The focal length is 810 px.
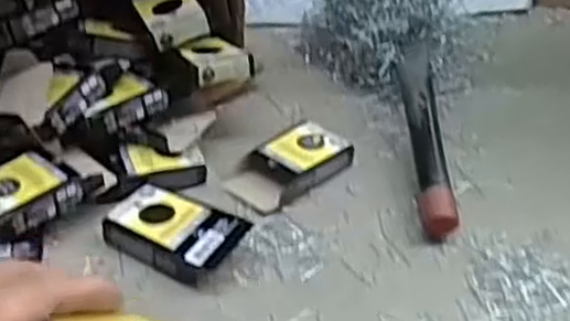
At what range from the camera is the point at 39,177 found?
58.3cm

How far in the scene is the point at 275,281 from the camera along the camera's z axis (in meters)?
0.567

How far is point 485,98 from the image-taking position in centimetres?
77.4

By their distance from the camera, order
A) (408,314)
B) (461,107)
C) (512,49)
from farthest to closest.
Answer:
(512,49) > (461,107) > (408,314)

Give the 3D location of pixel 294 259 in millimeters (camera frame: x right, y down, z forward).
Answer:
(7, 72, 584)

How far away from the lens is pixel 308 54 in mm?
817

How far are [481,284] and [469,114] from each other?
22.2 centimetres

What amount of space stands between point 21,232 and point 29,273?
0.806 ft

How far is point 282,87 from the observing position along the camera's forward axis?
77.1 cm

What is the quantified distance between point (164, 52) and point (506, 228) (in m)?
0.307

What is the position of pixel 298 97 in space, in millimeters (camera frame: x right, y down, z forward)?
(12, -59, 760)

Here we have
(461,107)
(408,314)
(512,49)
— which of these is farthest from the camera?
(512,49)

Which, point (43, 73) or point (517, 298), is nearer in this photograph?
point (517, 298)

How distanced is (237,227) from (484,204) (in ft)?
0.660

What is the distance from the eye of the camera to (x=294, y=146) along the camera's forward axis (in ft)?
2.154

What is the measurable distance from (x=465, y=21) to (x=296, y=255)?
42.0 centimetres

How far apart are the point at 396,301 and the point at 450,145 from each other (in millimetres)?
192

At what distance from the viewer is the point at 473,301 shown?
21.82 inches

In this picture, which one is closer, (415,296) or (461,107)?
(415,296)

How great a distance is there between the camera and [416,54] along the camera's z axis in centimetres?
73.3

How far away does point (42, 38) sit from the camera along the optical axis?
0.663 meters

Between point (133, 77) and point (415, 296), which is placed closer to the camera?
point (415, 296)

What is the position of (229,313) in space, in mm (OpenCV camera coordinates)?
(-37, 103, 543)
